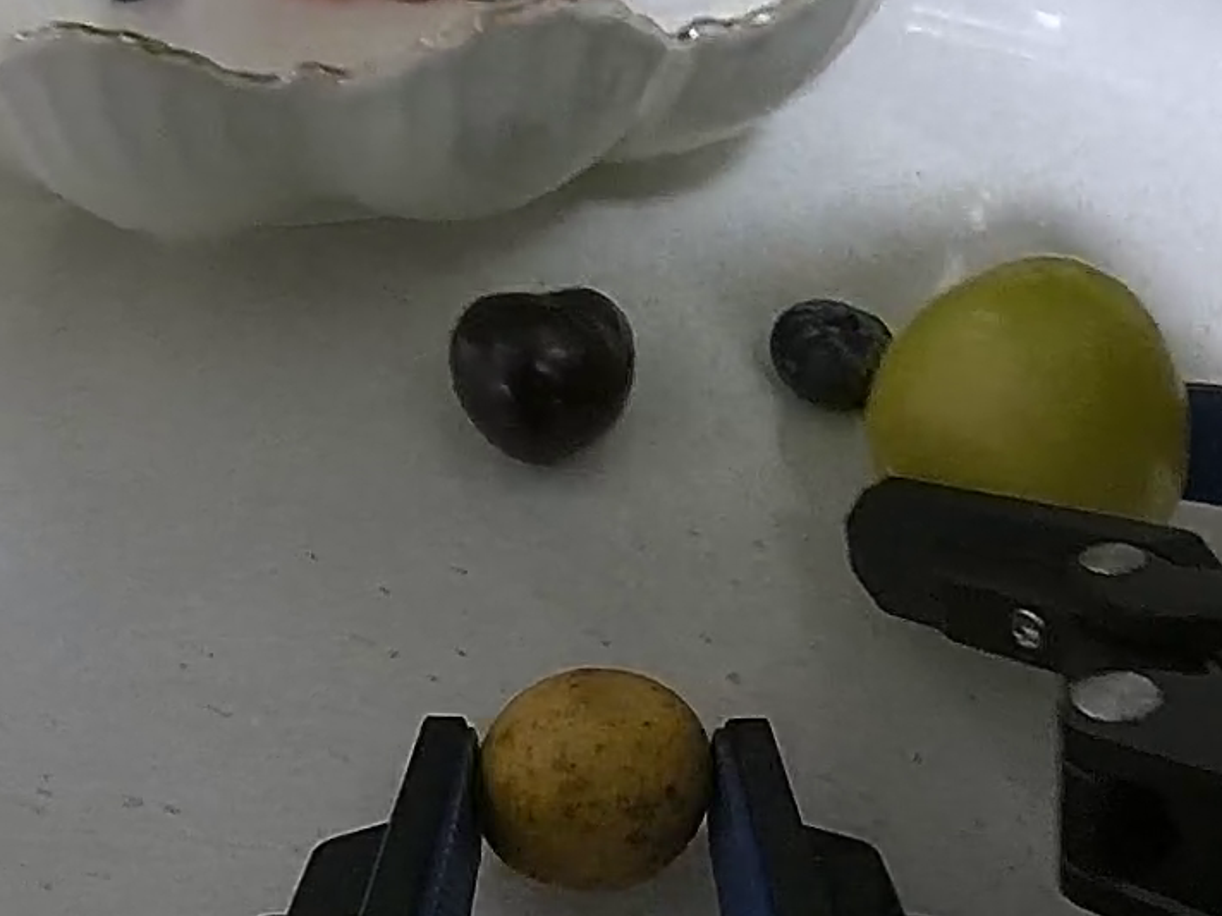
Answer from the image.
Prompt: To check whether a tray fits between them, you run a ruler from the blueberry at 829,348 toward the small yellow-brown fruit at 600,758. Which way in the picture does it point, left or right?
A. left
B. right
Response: A

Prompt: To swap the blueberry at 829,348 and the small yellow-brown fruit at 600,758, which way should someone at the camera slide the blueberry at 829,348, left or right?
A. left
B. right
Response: A

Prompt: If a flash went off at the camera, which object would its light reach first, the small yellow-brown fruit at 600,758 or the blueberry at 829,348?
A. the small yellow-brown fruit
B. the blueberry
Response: A

